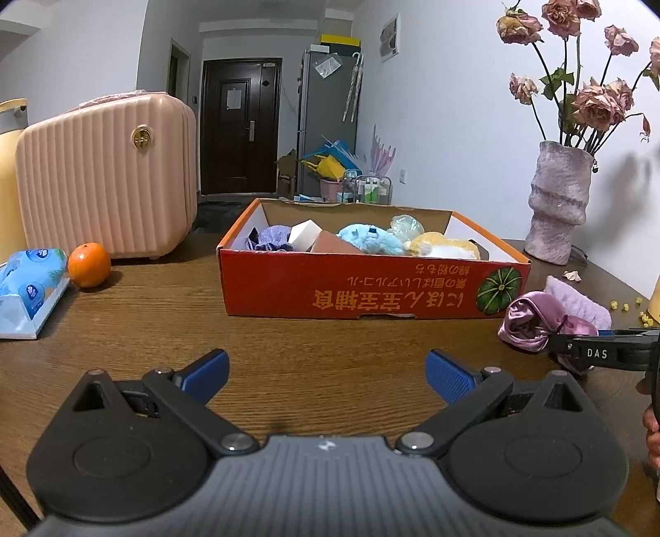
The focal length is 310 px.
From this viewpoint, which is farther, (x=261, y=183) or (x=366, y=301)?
(x=261, y=183)

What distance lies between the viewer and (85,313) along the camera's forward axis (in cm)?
26.7

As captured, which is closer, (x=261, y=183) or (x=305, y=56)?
(x=305, y=56)

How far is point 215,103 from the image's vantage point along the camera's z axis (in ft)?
12.594

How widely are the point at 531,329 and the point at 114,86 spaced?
297.3 cm

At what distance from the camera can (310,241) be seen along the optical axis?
0.363 metres

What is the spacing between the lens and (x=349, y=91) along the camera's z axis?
2587 mm

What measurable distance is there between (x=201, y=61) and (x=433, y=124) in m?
3.989

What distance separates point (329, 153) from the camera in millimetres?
2511

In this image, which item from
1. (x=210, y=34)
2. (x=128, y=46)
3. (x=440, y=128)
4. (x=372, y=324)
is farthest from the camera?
(x=210, y=34)

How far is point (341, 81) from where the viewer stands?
2530 mm

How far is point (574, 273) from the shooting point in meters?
0.438

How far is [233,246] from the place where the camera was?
0.975 feet

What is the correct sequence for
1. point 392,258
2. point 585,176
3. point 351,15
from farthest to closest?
point 351,15 → point 585,176 → point 392,258

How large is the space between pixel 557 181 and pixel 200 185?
186.66 inches

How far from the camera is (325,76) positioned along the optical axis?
2.483 meters

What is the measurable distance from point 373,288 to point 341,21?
3839 mm

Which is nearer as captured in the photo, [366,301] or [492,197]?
[366,301]

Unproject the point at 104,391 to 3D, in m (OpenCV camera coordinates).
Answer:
(-0.067, 0.035, 0.069)

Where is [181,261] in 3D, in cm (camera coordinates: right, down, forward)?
(-21.2, -2.1, 40.9)

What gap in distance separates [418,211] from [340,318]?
27.4 cm

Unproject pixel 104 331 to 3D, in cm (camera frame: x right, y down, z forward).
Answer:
(-22.4, 5.6, 24.6)

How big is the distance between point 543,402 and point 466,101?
4.579 feet
